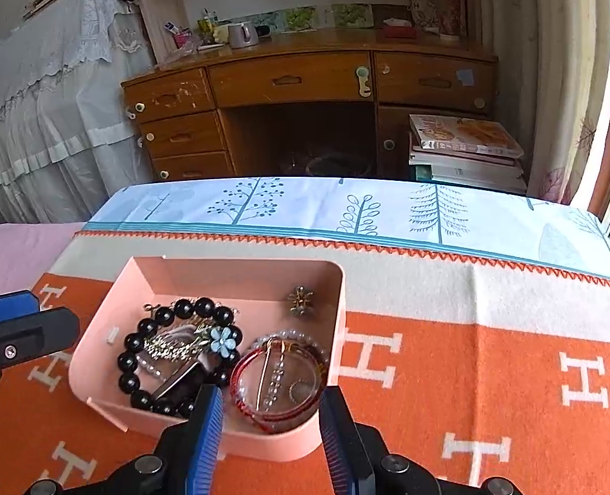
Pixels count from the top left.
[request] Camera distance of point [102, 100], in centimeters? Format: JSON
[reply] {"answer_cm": 111.5}
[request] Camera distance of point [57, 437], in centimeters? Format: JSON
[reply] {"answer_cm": 19.9}
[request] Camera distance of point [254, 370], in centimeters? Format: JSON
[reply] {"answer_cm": 23.0}
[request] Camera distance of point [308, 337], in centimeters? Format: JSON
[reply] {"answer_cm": 24.2}
